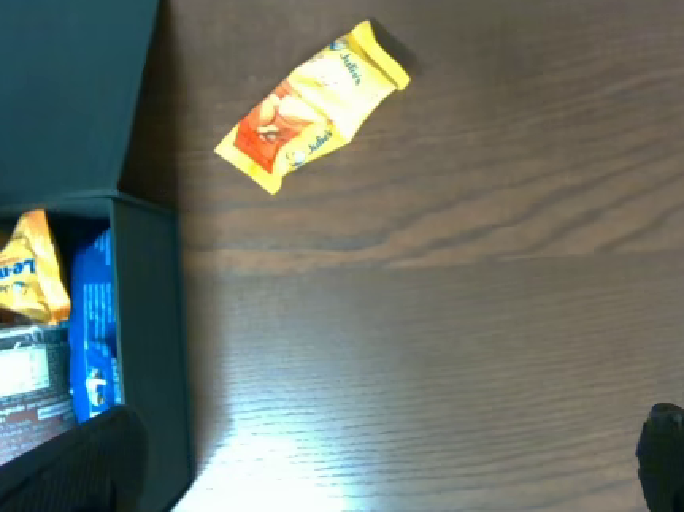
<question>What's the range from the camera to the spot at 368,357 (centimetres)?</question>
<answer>34.2</answer>
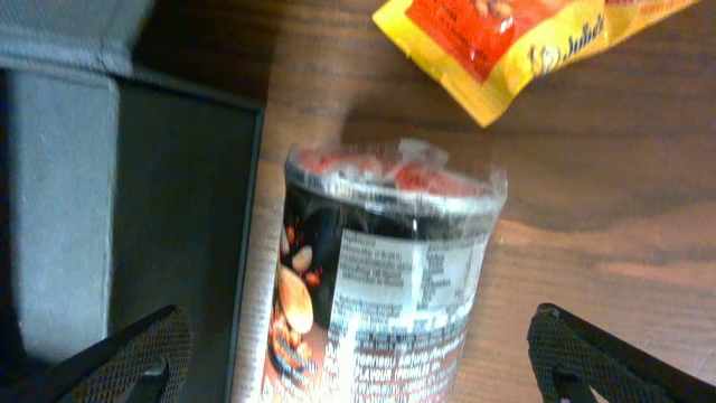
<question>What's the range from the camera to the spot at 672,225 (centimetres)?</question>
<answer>14.4</answer>
